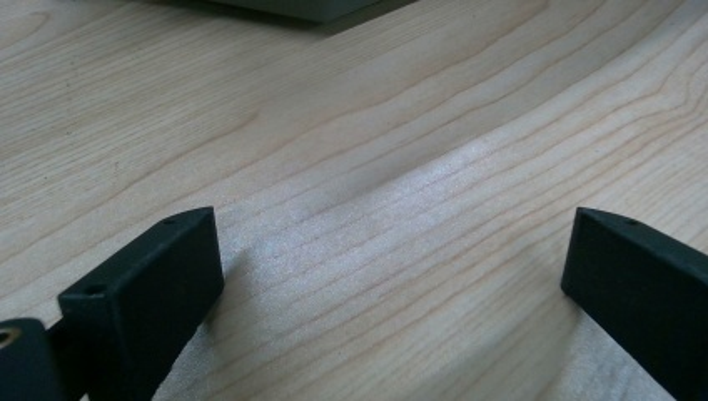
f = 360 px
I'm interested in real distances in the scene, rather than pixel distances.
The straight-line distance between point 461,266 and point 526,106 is 0.090m.
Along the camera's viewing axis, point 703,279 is 0.063m out.
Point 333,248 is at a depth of 0.135m.
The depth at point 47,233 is 0.136m.
